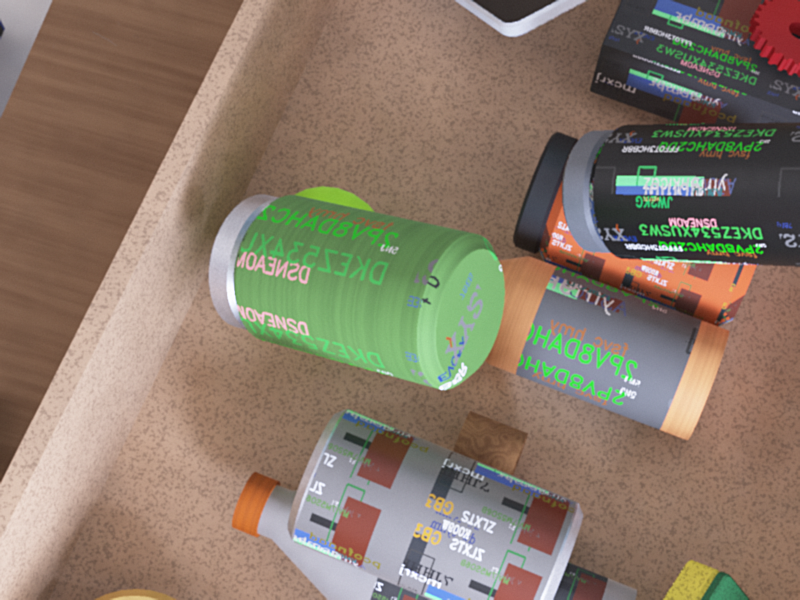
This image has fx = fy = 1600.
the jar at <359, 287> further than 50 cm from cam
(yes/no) Yes
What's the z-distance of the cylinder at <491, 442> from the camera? ~81.5 cm
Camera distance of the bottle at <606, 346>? ~80.1 cm
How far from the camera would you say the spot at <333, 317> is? ~72.0 cm
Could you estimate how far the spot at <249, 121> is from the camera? ~85.2 cm
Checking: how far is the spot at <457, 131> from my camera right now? ~90.8 cm
